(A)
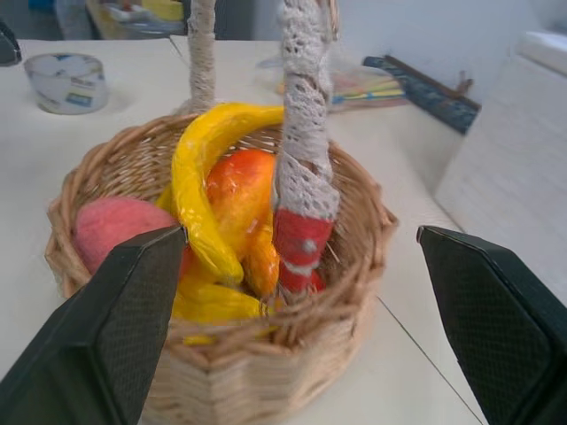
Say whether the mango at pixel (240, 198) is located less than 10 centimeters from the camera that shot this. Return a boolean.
False
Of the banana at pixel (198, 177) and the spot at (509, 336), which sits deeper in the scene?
Farther: the banana at pixel (198, 177)
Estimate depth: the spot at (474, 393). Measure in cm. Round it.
Maybe 7 centimeters.
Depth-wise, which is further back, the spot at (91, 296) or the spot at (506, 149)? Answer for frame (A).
The spot at (506, 149) is the farther one.
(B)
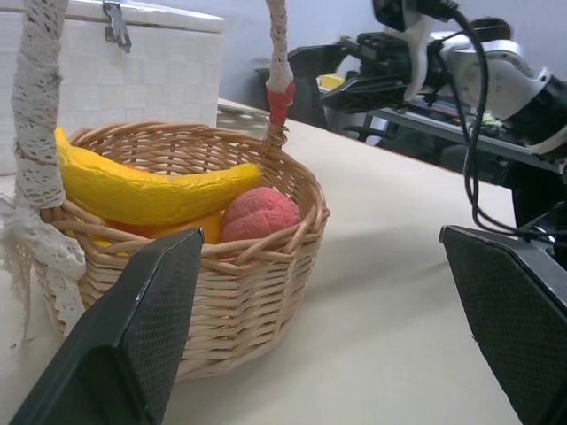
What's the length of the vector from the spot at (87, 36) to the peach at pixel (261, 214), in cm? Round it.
Close to 32 centimeters.
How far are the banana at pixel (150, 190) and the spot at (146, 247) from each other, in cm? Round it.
roughly 14 centimeters
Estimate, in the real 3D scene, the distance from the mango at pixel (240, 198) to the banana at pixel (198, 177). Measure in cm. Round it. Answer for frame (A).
About 4 centimeters apart.
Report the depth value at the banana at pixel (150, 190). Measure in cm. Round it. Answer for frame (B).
That's 21 centimeters.
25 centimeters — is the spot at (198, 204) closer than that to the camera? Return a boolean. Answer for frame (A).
True
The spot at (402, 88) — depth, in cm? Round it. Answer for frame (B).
That's 32 centimeters.
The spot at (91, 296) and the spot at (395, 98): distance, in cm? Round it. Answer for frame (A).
Estimated: 65 centimeters.
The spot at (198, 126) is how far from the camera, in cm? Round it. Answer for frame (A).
About 22 centimeters.
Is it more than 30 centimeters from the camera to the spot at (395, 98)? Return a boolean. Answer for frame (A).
True
